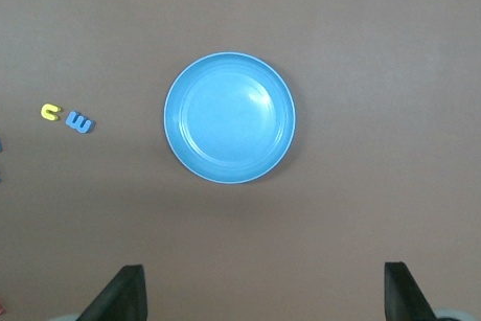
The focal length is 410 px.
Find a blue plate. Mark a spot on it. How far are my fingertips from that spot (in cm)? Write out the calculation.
Where the fingertips would meet: pixel (266, 269), depth ≈ 16.4 cm
Blue plate: pixel (229, 104), depth ≈ 62.6 cm
Ahead = object depth − fingertip depth = 62.6 − 16.4 = 46.2 cm
Right of the fingertips ≈ -8.7 cm
Down from the fingertips ≈ -8.7 cm
Straight-line distance = √(ahead² + right² + down²) = √(46.2² + (-8.7)² + (-8.7)²) = 47.8 cm
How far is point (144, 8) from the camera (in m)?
0.626
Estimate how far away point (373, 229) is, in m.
0.637
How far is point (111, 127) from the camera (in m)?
0.635
